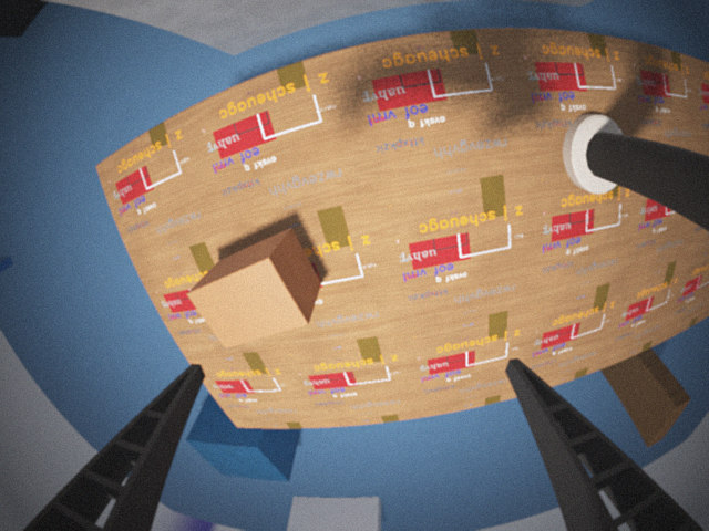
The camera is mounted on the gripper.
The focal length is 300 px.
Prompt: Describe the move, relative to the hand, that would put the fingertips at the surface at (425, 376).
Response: right 4.1 in / down 9.7 in / forward 9.1 in

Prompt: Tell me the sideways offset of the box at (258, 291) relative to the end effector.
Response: left 3.4 in

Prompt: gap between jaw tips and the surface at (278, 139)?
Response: 10.2 in

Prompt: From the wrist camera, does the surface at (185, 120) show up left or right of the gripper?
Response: left

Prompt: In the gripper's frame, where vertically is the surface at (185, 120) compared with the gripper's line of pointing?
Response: up 4.0 in

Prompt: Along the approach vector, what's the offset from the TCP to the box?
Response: 6.4 in

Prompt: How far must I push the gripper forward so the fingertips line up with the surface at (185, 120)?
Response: 9.7 in

